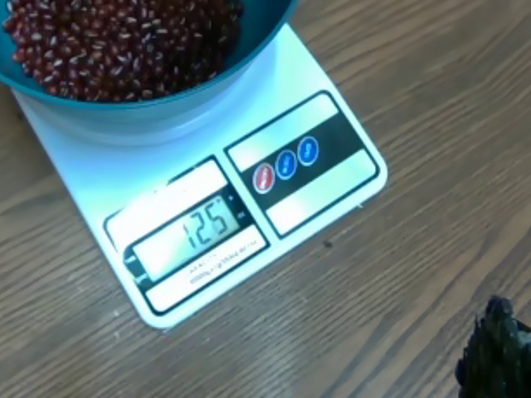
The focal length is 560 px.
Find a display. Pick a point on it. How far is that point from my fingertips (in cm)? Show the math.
Where the fingertips would meet: at (206, 340), depth ~ 9.5 cm
Display: at (206, 225), depth ~ 29.0 cm
Ahead = object depth - fingertip depth = 29.0 - 9.5 = 19.5 cm
Right of the fingertips ~ -0.2 cm
Down from the fingertips ~ 0.9 cm
Straight-line distance = sqrt(ahead**2 + right**2 + down**2) = sqrt(19.5**2 + (-0.2)**2 + 0.9**2) = 19.5 cm
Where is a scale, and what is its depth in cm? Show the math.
Location: (206, 191)
Edge pixels: (84, 216), (327, 77)
Size in pixels = sqrt((327 - 84)**2 + (216 - 77)**2) = 280 px
True size ~ 15.2 cm
Depth = focal length * true size / size in pixels = 560 * 15.2 / 280 = 30.4 cm
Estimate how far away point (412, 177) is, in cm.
31.8
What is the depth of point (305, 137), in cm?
30.5
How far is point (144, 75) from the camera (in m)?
0.275
